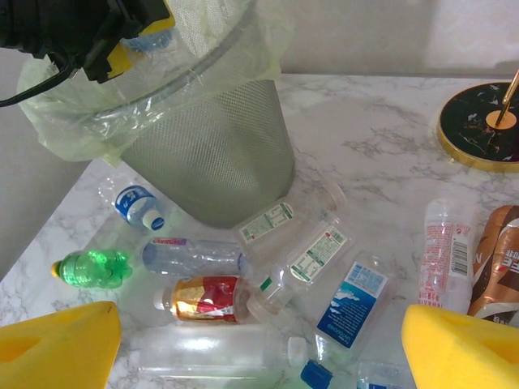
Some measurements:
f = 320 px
Find the left/right offset of the red-labelled bottle at (207, 298) relative to the tips of the gripper. I need it in mm.
Answer:
69 millimeters to the left
Along the line the hand is pointing, how far ahead of the fingertips does the red-labelled bottle at (207, 298) lie? I need it in mm.
Answer:
Approximately 243 millimeters
